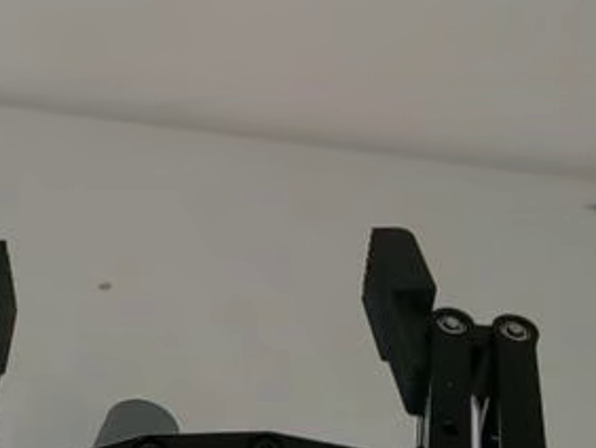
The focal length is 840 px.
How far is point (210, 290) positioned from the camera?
1.171 ft

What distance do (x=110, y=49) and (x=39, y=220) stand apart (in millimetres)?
162

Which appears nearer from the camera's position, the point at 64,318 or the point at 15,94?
the point at 64,318

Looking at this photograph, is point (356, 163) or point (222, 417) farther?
point (356, 163)

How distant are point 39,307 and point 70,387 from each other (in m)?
0.05

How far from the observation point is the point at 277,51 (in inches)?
19.48

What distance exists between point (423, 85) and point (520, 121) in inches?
2.39

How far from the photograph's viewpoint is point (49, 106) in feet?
1.75

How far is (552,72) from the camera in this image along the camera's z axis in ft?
1.61

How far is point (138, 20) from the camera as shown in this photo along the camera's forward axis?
0.49 m

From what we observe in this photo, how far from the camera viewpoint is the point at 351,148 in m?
0.53

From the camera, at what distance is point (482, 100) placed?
505 millimetres

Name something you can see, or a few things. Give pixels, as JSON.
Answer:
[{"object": "grey cuff", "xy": [142, 419]}]

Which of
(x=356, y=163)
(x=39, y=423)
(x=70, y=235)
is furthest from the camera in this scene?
(x=356, y=163)

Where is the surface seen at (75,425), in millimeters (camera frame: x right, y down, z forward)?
(-80, 73, 298)

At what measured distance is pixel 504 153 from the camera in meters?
0.53

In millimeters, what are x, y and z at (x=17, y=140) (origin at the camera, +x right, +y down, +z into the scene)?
(-151, -45, 434)

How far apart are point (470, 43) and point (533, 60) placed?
0.119ft
